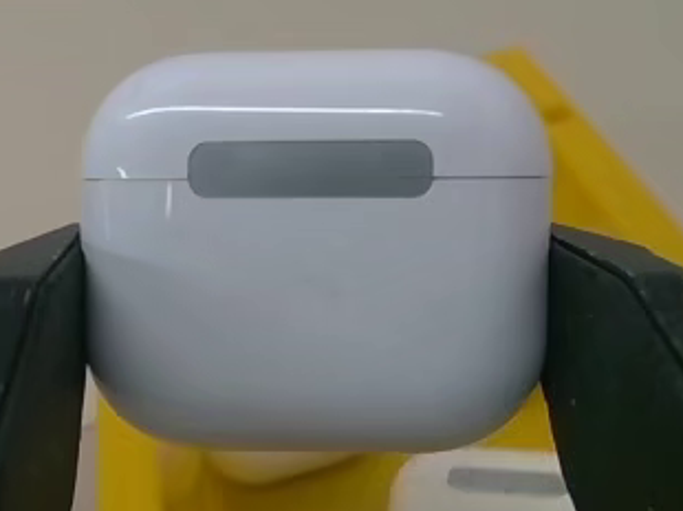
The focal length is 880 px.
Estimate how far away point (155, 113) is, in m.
0.09
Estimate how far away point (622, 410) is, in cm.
7.4
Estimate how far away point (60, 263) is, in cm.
8.7
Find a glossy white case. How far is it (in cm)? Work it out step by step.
Position in the image: (283, 320)
Edges: (84, 251), (547, 251)
Span in the image = 547 − 84 = 463 px
Real span ≈ 4.7 cm
Distance from the camera = focal length × real span ÷ span in the image = 880 × 4.7 ÷ 463 = 8.9 cm
